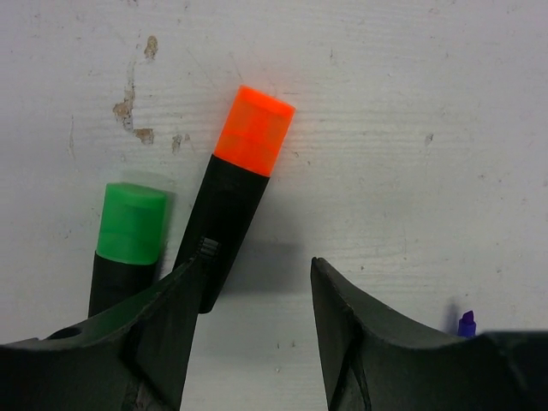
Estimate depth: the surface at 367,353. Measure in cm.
The camera is 6.6 cm from the surface at 367,353.
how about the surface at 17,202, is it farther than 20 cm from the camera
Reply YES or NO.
NO
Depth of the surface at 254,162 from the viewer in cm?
Roughly 14.3 cm.
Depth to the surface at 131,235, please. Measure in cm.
Roughly 14.5 cm.
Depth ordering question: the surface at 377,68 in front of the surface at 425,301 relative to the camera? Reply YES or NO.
YES
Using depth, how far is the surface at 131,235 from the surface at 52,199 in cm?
Roughly 4.6 cm.
